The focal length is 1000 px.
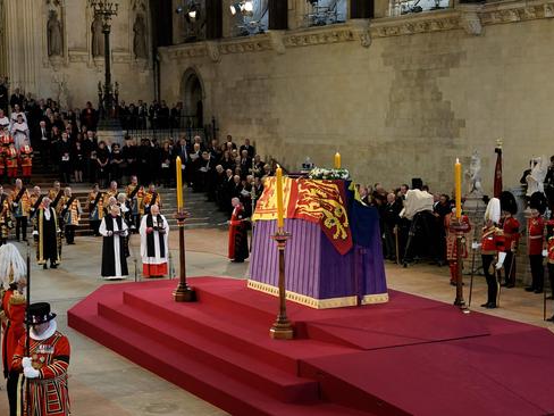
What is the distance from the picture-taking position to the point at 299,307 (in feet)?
38.4

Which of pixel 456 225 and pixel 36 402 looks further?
pixel 456 225

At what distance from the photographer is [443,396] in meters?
8.93

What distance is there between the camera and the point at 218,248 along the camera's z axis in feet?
72.3

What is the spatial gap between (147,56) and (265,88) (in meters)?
6.99

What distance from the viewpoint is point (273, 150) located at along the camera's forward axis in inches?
1114

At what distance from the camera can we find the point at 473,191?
18670mm

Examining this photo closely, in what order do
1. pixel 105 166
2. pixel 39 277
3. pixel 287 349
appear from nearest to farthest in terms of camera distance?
pixel 287 349, pixel 39 277, pixel 105 166

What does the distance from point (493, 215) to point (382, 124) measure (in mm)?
8584

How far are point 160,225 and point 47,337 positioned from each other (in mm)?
9394

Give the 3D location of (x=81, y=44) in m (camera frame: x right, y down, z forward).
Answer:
(-6.32, -5.26, 32.63)

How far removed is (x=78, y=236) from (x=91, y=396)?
13186 mm

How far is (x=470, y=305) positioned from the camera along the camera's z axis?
50.4 feet

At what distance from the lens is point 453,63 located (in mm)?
21512

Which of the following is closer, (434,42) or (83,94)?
(434,42)

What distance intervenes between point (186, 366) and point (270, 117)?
1754cm

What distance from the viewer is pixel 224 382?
34.8ft

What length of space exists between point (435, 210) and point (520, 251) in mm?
2458

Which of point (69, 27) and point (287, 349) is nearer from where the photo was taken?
point (287, 349)

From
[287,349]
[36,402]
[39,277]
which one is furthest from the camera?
[39,277]

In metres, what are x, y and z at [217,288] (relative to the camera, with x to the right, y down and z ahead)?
(-0.78, 1.06, 13.27)

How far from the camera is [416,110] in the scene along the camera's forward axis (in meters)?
22.6

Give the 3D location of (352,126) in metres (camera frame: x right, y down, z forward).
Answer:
(1.86, -2.00, 24.75)
